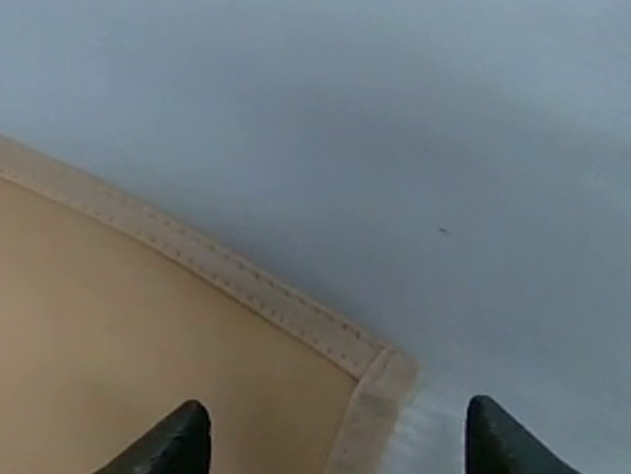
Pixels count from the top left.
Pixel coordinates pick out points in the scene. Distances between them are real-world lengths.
Any idea how far the spot at pixel [1, 380] is from the spot at pixel [490, 144]? Answer in a sentence. The vector from the spot at pixel [1, 380] to the spot at pixel [490, 144] has a length of 0.108 m.
At what distance from the camera does the spot at pixel [490, 144] appear? Answer in a sentence. The spot at pixel [490, 144] has a depth from the camera of 0.181 m.
Estimate the distance between the camera and the spot at pixel [140, 463]. Answer in a sentence. The estimated depth of the spot at pixel [140, 463] from the camera is 0.114 m.
What's the camera's distance to the spot at pixel [584, 279]? Answer in a sentence. The depth of the spot at pixel [584, 279] is 0.173 m.
Let me know the depth of the spot at pixel [81, 198]. Answer in a sentence. Along the camera's viewing axis, the spot at pixel [81, 198] is 0.179 m out.
Estimate, in the real 3D scene, the distance from the spot at pixel [140, 463] to the spot at pixel [81, 198]. Answer in a sentence. Measured point to point, the spot at pixel [140, 463] and the spot at pixel [81, 198] are 0.079 m apart.
Give me the direct distance from the spot at pixel [584, 279] to the spot at pixel [223, 387]. Answer in a sentence. The vector from the spot at pixel [584, 279] to the spot at pixel [223, 387] has a length of 0.074 m.
